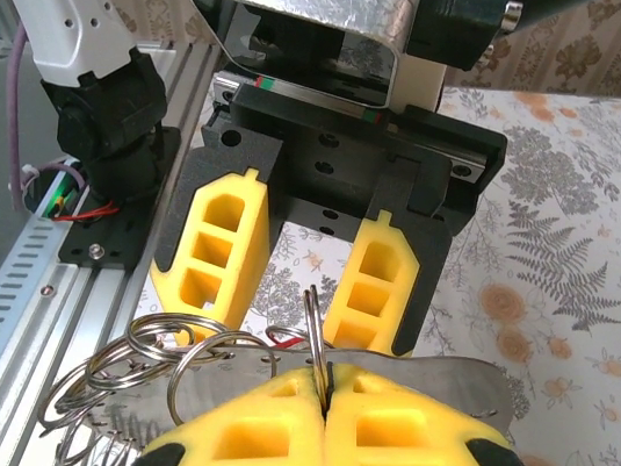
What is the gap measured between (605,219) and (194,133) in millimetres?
474

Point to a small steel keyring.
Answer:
(312,328)

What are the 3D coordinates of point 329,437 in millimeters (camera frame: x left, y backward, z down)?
(-3, -65, 29)

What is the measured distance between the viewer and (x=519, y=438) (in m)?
0.332

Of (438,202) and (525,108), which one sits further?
(525,108)

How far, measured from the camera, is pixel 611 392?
14.08 inches

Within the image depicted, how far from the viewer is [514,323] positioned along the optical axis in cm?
39.4

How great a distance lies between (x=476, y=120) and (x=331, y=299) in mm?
341

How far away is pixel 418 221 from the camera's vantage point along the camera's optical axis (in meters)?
0.131

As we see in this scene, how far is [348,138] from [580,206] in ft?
1.493

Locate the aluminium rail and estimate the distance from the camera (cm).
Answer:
(49, 288), 39.2 cm

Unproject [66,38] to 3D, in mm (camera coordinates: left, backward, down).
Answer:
(173, -316, -137)

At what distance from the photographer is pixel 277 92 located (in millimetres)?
145

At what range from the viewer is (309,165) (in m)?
0.154

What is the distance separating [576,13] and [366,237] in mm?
693

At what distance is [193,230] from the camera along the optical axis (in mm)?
132

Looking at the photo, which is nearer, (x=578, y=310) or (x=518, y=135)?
(x=578, y=310)

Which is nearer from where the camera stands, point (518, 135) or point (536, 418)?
point (536, 418)

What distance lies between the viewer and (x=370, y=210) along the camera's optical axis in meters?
0.131
